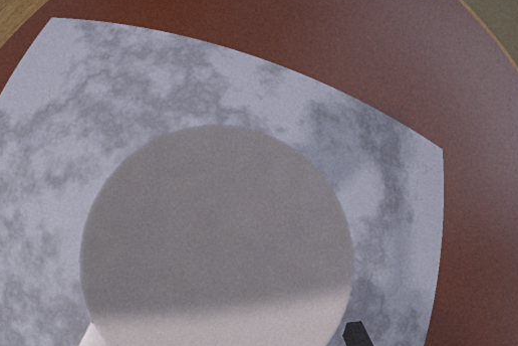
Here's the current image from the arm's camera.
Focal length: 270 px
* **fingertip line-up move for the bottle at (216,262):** Left: 2.0 cm, up: 9.6 cm
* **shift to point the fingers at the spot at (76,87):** Left: 14.4 cm, up: 13.9 cm
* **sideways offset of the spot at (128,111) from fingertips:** Left: 9.7 cm
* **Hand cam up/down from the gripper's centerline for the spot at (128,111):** Up
